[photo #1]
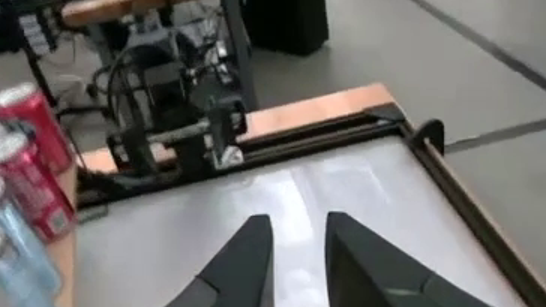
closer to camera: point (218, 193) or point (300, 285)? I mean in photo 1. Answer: Point (300, 285)
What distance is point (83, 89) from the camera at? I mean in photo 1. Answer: 3.13 meters
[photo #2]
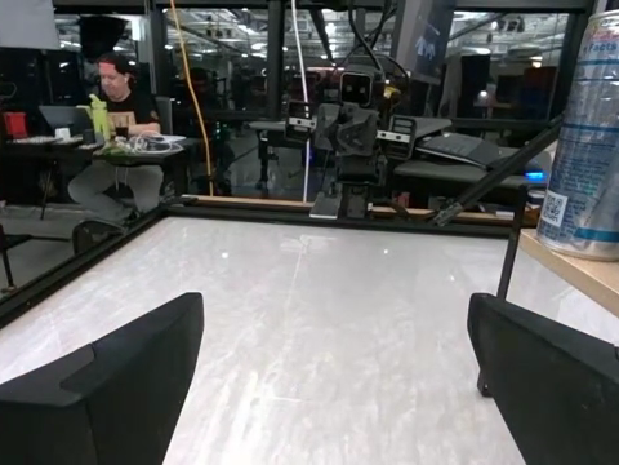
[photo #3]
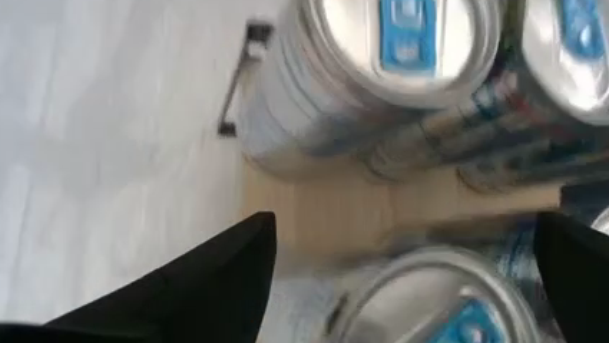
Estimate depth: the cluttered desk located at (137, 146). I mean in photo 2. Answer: 2.24 meters
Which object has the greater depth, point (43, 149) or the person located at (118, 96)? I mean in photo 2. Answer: The person located at (118, 96)
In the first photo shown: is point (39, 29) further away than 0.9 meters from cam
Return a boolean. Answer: True
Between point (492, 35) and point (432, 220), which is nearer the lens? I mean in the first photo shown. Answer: Point (432, 220)
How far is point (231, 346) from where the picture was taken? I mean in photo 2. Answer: 0.40 meters
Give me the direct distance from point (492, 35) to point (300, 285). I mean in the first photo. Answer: 2.67 meters
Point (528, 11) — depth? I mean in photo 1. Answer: 3.02 meters
